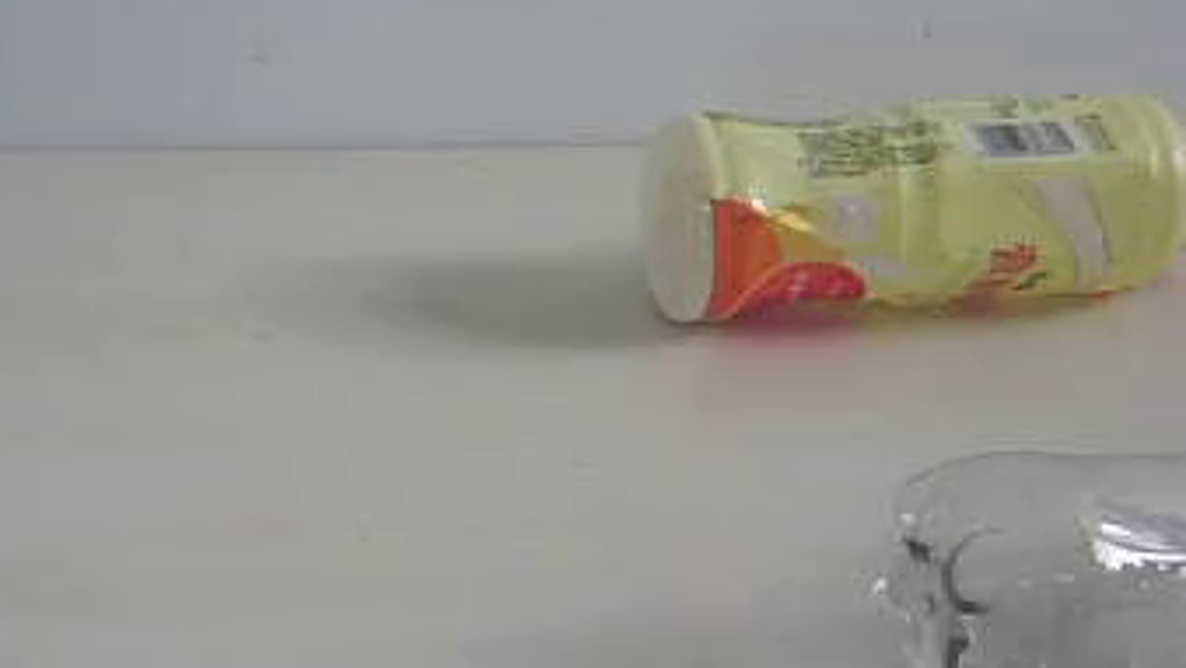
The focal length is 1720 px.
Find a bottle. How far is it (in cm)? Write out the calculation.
Pixel: (921, 204)
Edges: (954, 99), (968, 298)
Size in the image = √((968 - 954)² + (298 - 99)²) = 199 px
Actual size ≈ 6.1 cm
Depth = focal length × actual size / size in the image = 1720 × 6.1 / 199 = 52.7 cm
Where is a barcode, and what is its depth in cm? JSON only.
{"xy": [1023, 138], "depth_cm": 52.4}
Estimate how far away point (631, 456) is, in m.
0.487
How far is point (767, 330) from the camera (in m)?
0.549
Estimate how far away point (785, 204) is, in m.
0.511
